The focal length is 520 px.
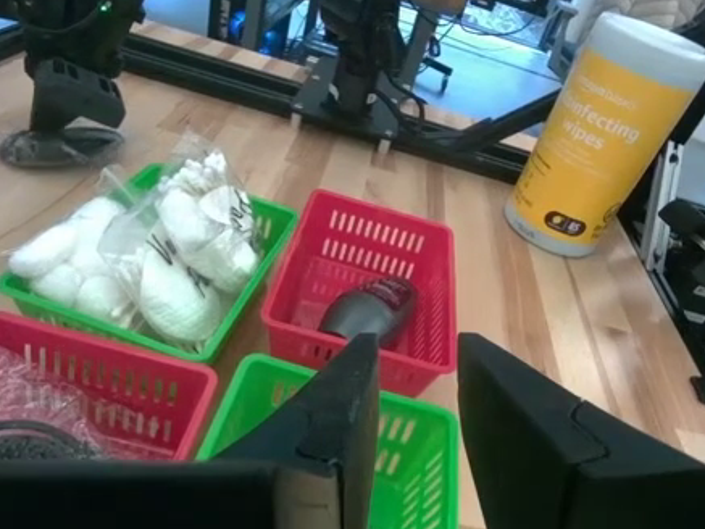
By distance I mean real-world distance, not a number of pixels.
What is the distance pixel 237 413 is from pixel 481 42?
3.867 m

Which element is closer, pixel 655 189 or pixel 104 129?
pixel 104 129

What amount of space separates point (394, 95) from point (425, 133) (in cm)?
5.8

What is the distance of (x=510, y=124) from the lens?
1.972 ft

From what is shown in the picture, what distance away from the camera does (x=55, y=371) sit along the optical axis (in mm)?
259

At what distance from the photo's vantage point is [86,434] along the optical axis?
250 millimetres

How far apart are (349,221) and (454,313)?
126 millimetres

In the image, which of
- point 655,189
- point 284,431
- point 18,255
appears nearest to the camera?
point 284,431

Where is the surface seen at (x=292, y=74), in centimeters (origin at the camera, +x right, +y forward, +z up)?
(-8.1, 72.2, 26.0)

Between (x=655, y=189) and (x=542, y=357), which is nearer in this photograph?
(x=542, y=357)

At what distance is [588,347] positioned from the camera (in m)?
0.427

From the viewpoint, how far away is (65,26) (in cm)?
39.0

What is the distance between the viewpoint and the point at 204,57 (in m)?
0.657

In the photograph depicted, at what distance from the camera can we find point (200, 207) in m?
0.294

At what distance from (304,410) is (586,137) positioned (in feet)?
1.530

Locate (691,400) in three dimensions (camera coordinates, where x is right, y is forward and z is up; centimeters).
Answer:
(27.3, 40.5, -11.0)

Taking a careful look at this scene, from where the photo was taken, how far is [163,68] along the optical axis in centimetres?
61.0
